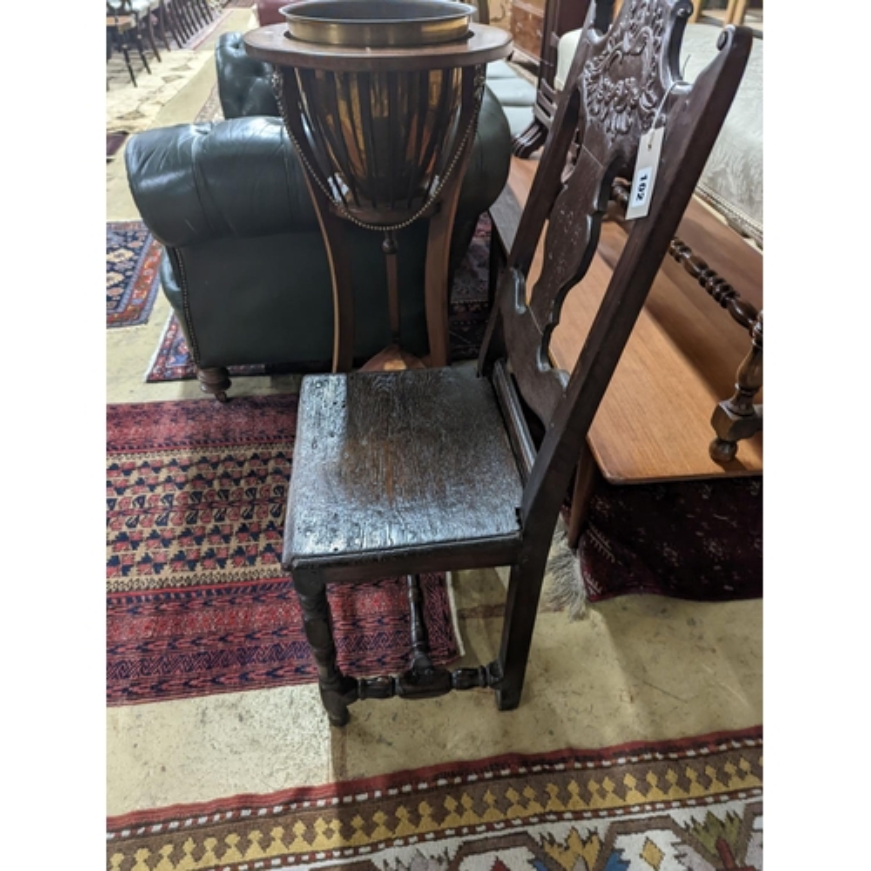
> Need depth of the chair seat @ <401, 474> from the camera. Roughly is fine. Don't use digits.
one hundred fifty-seven centimetres
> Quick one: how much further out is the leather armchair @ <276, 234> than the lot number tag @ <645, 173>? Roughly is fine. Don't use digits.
ninety-three centimetres
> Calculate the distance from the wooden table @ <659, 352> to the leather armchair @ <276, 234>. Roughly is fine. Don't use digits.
ninety-four centimetres
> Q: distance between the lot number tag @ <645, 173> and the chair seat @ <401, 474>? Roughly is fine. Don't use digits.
sixty-five centimetres
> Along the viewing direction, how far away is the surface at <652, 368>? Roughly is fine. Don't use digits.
two hundred two centimetres
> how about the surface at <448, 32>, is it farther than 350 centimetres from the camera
nope
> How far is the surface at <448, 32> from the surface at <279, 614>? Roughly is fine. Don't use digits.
one hundred twenty-one centimetres
